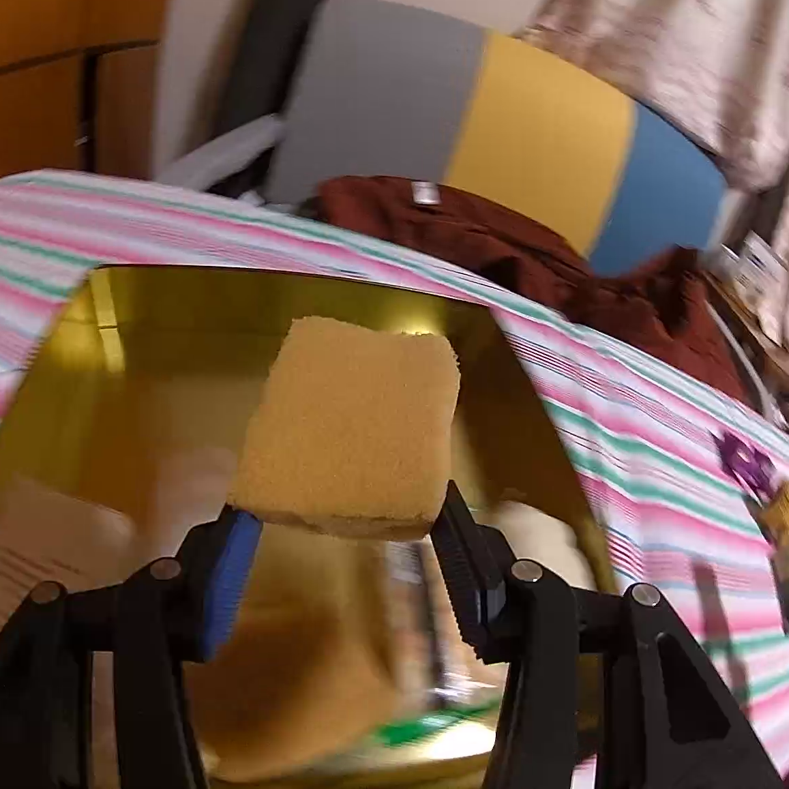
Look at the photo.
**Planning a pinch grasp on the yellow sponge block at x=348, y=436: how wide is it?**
Probably around 5.2 centimeters.

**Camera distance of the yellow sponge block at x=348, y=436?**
Estimated at 10.8 centimeters.

